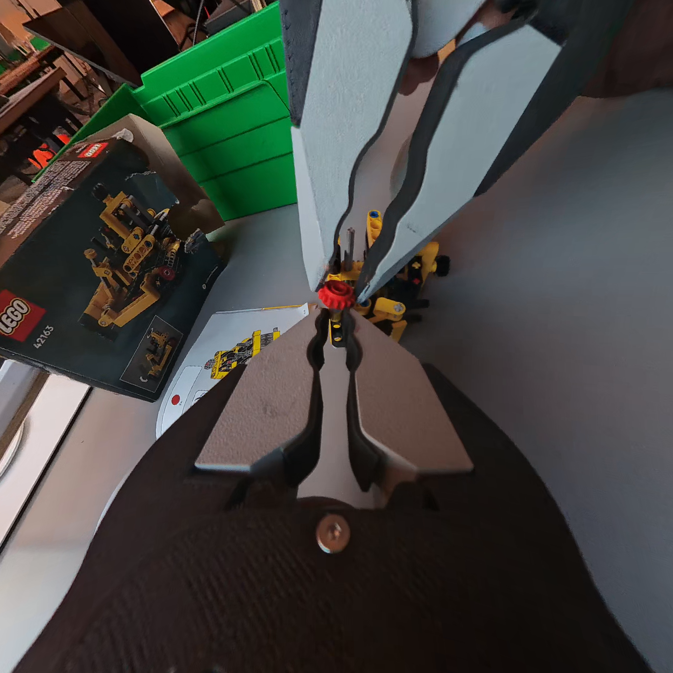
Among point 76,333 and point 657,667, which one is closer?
point 657,667

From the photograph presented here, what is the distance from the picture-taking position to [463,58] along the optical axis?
0.079m

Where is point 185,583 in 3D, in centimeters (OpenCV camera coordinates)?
(-2.4, 3.9, 4.4)

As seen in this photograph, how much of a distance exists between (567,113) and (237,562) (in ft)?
1.130

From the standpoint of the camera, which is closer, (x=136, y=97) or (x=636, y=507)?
(x=636, y=507)

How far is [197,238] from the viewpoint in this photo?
22.0 cm

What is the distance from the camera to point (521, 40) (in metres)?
0.077

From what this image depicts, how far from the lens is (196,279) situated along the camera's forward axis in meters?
0.253

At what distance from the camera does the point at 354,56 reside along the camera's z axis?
0.079 meters

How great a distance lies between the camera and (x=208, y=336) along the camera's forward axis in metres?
0.232

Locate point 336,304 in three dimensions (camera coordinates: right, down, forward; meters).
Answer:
(0.000, -0.015, 0.132)

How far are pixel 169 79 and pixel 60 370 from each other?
414 millimetres

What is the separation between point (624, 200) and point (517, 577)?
0.766 ft

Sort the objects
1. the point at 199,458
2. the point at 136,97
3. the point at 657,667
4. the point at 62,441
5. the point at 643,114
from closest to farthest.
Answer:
1. the point at 199,458
2. the point at 657,667
3. the point at 643,114
4. the point at 62,441
5. the point at 136,97

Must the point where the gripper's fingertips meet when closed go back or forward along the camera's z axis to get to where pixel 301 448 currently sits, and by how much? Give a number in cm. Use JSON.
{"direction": "back", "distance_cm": 8.3}

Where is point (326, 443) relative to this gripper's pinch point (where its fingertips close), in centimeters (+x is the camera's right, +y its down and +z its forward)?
(-0.6, 7.8, 1.3)

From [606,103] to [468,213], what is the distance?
140mm

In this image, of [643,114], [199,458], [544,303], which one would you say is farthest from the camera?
[643,114]

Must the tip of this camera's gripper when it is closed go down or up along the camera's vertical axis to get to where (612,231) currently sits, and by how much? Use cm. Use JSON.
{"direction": "up", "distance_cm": 4.8}

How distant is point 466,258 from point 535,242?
4.2 cm

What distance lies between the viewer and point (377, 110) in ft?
0.283

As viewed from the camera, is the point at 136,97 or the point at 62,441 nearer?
the point at 62,441

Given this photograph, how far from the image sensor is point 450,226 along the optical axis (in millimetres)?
212

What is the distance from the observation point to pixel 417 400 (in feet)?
0.268

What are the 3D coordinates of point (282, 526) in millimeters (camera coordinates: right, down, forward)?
(-10, 34, 51)

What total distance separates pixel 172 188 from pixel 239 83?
0.752 ft

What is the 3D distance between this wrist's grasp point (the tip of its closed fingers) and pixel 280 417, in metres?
0.086
